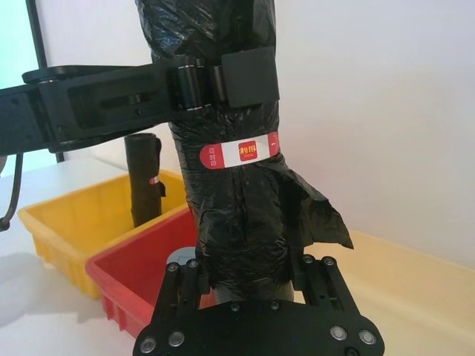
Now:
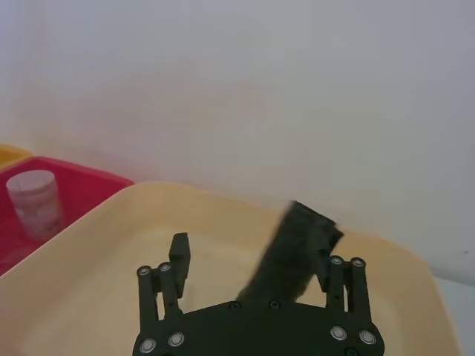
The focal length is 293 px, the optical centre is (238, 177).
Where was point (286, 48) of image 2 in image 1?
out of view
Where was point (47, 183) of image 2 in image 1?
hidden
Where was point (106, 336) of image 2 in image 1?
out of view
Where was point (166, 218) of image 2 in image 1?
[341, 266]
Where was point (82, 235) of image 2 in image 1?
hidden
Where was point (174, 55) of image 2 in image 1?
[365, 108]
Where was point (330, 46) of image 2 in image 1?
out of view
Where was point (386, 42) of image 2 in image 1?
out of view
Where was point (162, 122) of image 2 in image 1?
[336, 169]
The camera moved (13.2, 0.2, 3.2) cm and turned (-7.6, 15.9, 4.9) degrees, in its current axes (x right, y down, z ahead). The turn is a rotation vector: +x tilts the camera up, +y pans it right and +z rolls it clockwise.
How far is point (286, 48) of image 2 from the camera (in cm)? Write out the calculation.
Match in image 1: out of view, so can't triangulate
Estimated depth ≈ 32.6 cm
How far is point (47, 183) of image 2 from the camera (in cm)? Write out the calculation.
Match in image 1: hidden, so can't triangulate
Estimated depth ≈ 34.3 cm
